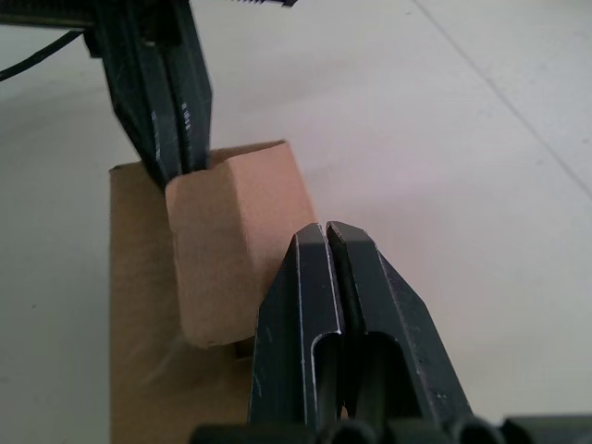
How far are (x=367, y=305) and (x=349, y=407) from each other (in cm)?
1.9

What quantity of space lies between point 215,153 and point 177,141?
16mm

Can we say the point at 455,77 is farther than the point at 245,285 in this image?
Yes

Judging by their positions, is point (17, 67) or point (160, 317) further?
point (17, 67)

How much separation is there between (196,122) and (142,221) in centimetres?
3.7

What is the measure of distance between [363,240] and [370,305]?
24 mm

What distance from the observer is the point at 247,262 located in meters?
0.10

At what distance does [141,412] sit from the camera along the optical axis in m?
0.09

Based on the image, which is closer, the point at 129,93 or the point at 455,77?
the point at 129,93

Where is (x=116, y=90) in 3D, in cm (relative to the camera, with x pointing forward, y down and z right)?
(11.0, -4.0, -5.4)

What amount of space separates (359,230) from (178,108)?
69 mm

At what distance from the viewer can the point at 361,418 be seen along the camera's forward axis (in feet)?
0.20

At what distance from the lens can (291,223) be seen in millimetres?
110

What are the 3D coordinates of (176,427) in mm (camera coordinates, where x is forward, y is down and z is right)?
(88, 51, -29)

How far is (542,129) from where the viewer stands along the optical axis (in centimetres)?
26.6

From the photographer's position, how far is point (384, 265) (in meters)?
0.07

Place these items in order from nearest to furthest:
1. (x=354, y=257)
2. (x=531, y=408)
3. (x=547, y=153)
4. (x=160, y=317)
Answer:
(x=354, y=257) → (x=160, y=317) → (x=531, y=408) → (x=547, y=153)

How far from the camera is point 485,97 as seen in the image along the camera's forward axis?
0.28 metres

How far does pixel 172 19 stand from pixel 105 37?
0.070 feet

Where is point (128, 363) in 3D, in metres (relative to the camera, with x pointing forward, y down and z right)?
(0.097, 0.039, -0.045)

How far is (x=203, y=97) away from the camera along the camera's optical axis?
0.12 metres

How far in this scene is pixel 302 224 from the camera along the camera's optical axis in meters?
0.11

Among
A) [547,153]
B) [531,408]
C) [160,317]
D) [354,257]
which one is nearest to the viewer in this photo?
[354,257]
